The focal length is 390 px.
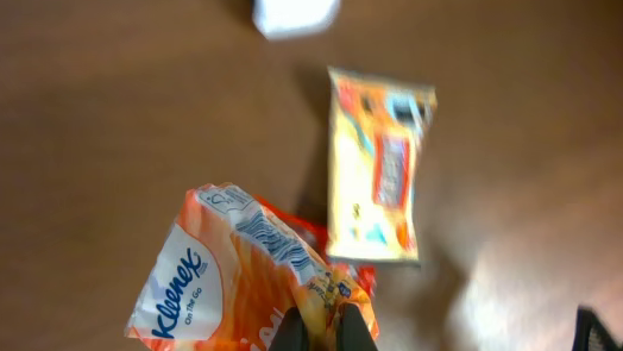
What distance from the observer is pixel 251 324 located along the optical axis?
107 millimetres

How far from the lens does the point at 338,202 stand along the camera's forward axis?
42.6 cm

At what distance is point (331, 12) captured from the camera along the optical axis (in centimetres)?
49.0

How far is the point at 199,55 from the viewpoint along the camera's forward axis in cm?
43.2

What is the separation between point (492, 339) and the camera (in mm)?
510

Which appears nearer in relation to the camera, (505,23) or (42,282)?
(42,282)

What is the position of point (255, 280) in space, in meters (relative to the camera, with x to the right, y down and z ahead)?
(-0.015, 0.029, 0.105)

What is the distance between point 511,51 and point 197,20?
456 mm

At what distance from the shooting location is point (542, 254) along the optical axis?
0.555 m

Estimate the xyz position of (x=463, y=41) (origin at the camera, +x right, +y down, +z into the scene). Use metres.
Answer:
(0.218, -0.193, 0.553)

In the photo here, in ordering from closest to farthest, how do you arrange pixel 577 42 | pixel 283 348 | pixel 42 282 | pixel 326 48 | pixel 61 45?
pixel 283 348, pixel 42 282, pixel 61 45, pixel 326 48, pixel 577 42

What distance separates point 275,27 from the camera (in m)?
0.454

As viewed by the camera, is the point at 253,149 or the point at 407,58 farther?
the point at 407,58

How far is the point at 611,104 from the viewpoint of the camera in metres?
0.643

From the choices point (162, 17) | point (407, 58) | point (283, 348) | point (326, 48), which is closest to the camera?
point (283, 348)

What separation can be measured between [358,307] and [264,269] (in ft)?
0.092

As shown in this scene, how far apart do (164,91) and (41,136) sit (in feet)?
0.399

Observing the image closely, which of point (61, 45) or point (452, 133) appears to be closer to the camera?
point (61, 45)

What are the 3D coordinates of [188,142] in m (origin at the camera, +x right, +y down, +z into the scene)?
(-0.131, -0.035, 0.417)

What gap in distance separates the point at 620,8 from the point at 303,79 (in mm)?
634

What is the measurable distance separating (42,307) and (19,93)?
0.201 m

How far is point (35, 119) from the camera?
1.233 feet

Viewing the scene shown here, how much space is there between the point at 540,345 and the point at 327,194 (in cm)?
39.2
